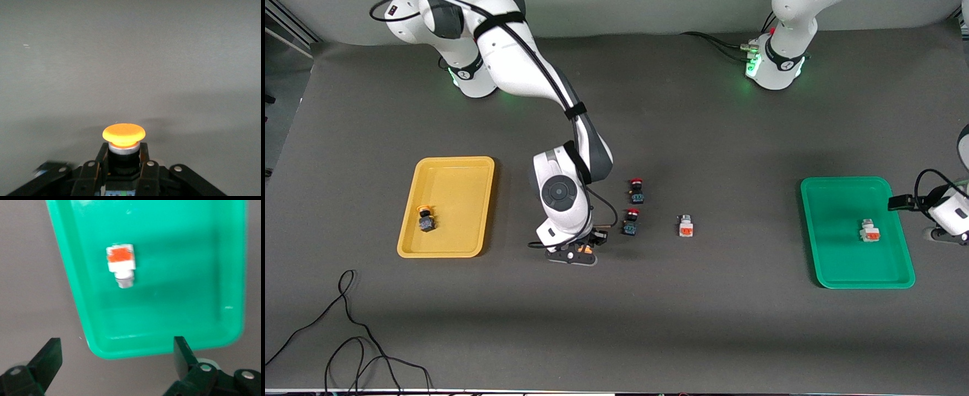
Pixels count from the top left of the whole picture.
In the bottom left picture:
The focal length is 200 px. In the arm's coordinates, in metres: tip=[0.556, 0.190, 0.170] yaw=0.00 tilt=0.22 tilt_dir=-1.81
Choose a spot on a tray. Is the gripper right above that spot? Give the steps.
Tray: at (185, 242)
Where the gripper would land: (128, 287)
Gap right in the picture ≈ 0.087 m
Gap up in the picture ≈ 0.064 m
Picture right, in the arm's axes = (cos(yaw), sin(yaw)) = (cos(0.00), sin(0.00)) = (1.000, 0.000)
Picture up, in the arm's axes = (-sin(yaw), cos(yaw)) = (0.000, 1.000)
Move = gap right × picture right + gap up × picture up = 0.087 × (1.000, 0.000) + 0.064 × (0.000, 1.000) = (0.087, 0.064) m
Target = tip + move = (0.556, 0.190) + (0.087, 0.064) = (0.643, 0.254) m
Length of the move = √(0.087² + 0.064²) = 0.108 m
Lined up (within 0.02 m)? 0.108 ≥ 0.02, so no
